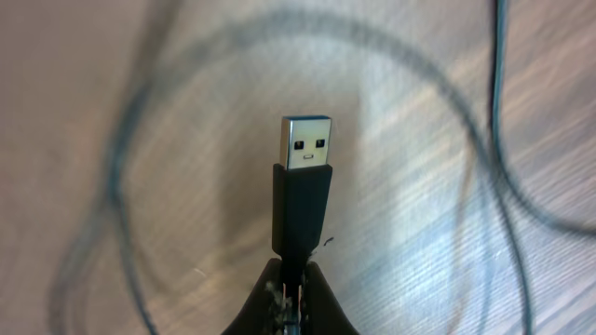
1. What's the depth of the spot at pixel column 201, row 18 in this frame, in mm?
174
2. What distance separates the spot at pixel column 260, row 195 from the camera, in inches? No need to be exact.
8
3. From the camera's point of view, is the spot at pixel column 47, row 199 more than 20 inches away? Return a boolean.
false
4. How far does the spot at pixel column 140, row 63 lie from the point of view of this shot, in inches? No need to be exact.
7
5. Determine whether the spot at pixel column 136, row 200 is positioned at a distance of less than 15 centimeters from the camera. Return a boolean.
false
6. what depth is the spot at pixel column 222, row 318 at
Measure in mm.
216
